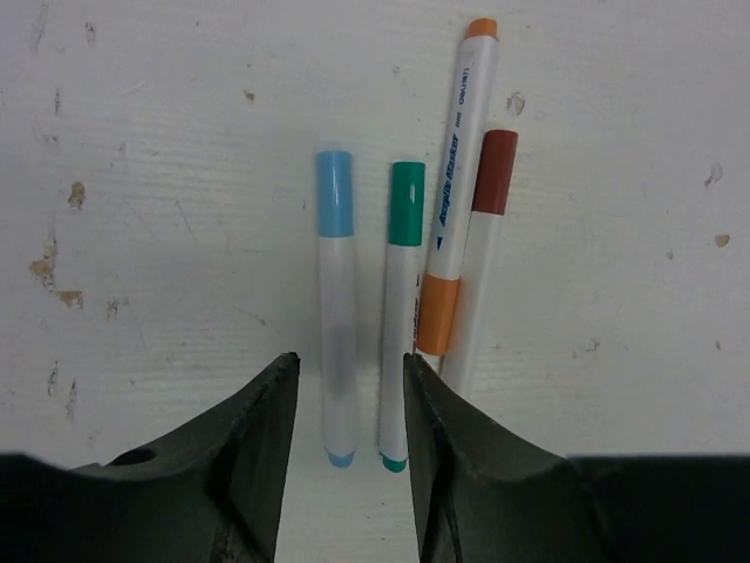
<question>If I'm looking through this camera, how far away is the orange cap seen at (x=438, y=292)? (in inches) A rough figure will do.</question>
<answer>7 inches</answer>
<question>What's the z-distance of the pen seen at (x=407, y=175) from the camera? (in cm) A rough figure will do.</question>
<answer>16 centimetres</answer>
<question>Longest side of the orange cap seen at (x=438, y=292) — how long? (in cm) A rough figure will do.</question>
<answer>3 centimetres</answer>
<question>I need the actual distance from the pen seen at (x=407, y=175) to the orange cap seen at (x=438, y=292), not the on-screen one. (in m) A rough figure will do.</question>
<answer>0.05 metres</answer>
